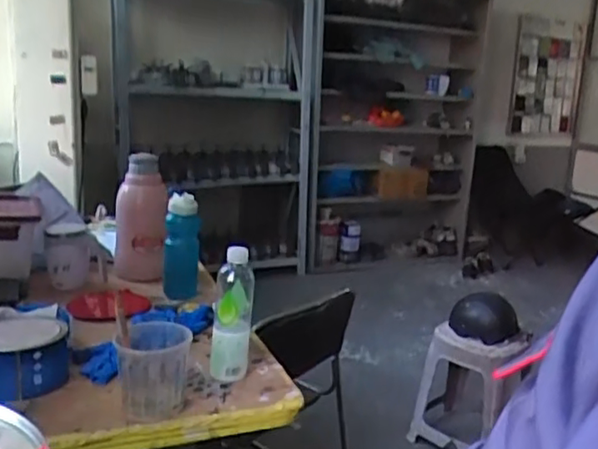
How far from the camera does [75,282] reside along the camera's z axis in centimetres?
142.0

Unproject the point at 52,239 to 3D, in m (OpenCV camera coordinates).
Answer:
(-0.550, 0.035, 1.399)

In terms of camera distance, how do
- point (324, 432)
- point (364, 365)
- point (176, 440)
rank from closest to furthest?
point (176, 440)
point (324, 432)
point (364, 365)

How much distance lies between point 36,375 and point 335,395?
3.583ft

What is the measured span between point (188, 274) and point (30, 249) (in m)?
0.38

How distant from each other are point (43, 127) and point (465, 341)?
1950 mm

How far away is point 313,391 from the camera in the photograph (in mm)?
1824

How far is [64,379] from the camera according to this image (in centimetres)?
95.6

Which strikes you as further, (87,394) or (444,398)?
(444,398)

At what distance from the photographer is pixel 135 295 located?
1.37 metres

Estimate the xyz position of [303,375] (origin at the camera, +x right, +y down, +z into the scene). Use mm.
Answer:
(12, 432, 1764)

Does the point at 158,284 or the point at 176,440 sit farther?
the point at 158,284

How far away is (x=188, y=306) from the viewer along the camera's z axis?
1280mm

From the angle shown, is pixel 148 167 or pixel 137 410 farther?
pixel 148 167

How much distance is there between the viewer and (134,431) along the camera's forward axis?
2.781 ft

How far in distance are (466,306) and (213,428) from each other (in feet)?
4.31

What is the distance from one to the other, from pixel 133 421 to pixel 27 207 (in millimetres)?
962

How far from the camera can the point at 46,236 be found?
4.598 feet

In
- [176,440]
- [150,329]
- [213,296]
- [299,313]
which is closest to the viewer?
[176,440]

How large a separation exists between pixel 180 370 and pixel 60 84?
2145mm

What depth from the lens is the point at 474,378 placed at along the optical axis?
2.42m

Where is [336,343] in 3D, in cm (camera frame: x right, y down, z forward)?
(10.5, 33.0, 170.3)

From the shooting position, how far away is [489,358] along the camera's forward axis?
6.369 feet
